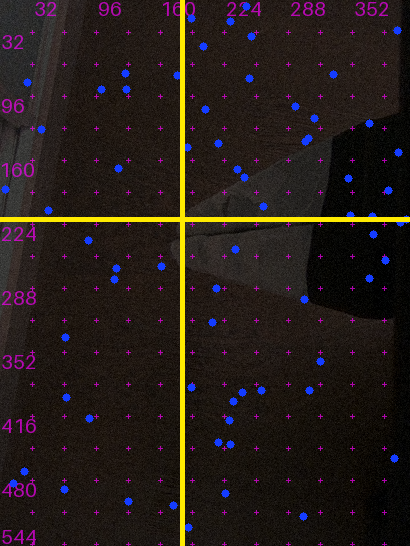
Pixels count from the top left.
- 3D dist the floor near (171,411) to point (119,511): 17 cm
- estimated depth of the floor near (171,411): 55 cm
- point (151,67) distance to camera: 57 cm
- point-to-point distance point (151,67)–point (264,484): 67 cm
